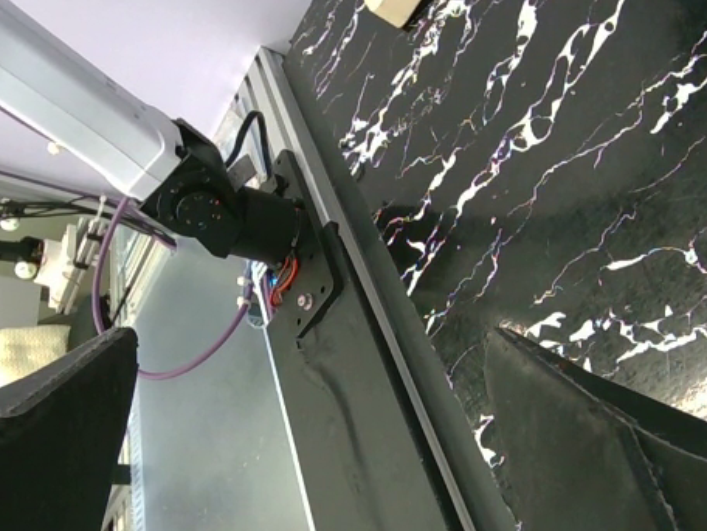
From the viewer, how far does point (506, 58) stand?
1.289ft

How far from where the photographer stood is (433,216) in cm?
41.8

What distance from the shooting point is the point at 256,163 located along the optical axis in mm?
669

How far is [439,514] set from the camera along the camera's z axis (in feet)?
1.15

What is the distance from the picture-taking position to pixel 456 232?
396mm

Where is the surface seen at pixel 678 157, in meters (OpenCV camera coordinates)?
(0.149, -0.050, 0.287)

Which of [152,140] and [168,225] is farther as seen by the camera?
[168,225]

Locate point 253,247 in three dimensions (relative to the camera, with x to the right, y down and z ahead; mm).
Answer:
(-87, -16, 525)

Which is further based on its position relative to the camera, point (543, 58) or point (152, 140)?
point (152, 140)

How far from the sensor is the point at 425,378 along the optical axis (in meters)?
0.40

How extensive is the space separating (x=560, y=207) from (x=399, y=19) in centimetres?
24.0

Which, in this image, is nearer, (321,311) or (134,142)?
(134,142)

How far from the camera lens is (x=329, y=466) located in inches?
17.50

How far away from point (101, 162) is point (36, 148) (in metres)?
0.44

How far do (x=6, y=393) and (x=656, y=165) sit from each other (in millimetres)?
290

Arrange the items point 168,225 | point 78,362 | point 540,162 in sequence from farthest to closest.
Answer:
1. point 168,225
2. point 540,162
3. point 78,362

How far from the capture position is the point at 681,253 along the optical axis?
10.87 inches

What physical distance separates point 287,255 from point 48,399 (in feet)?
1.47

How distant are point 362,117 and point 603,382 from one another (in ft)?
1.45

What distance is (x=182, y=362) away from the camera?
2.402ft

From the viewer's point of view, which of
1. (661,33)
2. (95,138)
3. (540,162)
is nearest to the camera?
(661,33)

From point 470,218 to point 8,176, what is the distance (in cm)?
68.0

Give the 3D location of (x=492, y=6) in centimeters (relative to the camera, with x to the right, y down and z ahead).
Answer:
(9.4, -17.5, 41.5)
